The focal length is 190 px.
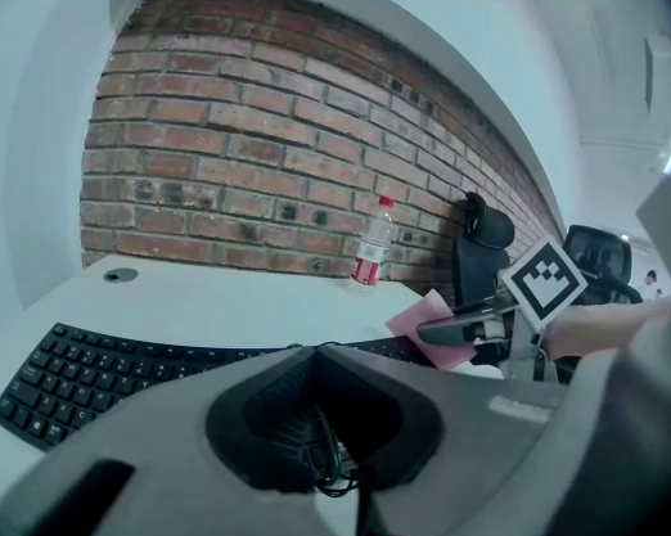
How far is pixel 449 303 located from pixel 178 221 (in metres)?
1.011

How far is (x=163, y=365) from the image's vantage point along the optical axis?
0.121m

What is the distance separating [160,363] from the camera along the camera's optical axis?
0.121m

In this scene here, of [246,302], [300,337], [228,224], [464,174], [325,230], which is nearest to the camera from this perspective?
[300,337]

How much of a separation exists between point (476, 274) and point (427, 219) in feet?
0.747

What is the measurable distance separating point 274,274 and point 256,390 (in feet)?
1.319

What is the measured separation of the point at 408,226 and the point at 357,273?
26.0cm

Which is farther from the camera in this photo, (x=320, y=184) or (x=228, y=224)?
(x=320, y=184)

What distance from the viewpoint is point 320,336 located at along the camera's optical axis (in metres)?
0.278

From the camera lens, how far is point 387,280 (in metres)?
0.610

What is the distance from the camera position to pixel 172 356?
0.435 ft

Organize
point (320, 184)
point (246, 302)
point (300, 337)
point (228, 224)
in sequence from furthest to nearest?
point (320, 184), point (228, 224), point (246, 302), point (300, 337)

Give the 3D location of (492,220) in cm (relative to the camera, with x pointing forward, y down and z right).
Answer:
(56.1, -15.1, 53.7)

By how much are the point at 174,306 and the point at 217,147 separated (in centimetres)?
31.7

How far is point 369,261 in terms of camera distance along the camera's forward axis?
0.411 m

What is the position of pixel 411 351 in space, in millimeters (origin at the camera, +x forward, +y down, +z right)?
(245, 111, 103)

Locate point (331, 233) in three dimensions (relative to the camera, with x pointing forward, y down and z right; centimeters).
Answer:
(47.8, -8.7, -1.0)

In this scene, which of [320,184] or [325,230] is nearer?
[320,184]

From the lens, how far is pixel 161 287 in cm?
25.6

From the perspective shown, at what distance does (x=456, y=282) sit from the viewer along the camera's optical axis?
49.3cm

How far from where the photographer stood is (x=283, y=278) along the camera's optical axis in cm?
43.8

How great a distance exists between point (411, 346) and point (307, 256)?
311 millimetres

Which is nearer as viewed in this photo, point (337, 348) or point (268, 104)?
point (337, 348)
